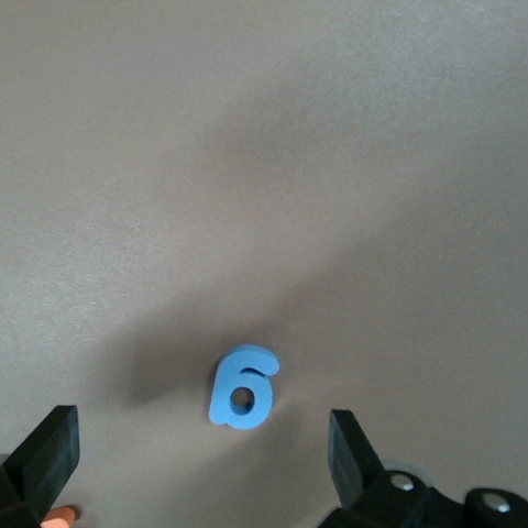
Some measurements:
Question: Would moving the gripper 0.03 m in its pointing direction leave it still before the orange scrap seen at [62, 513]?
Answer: No.

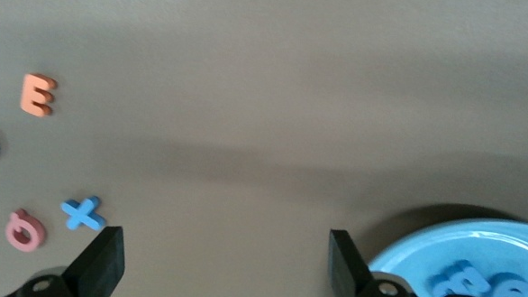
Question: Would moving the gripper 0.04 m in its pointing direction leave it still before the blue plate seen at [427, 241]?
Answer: Yes.

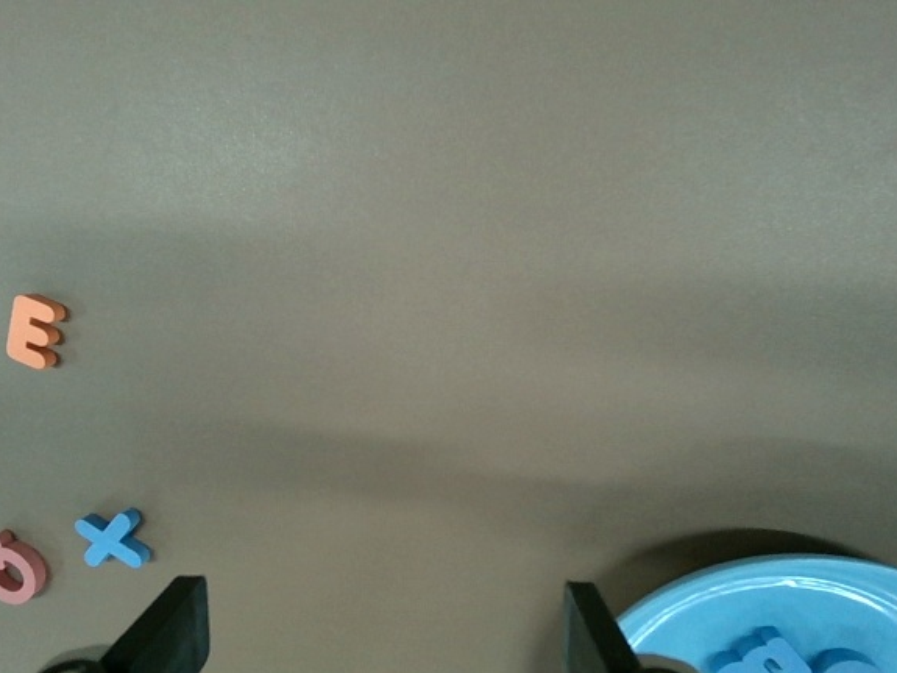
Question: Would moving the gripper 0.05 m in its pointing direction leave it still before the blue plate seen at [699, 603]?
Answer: Yes.

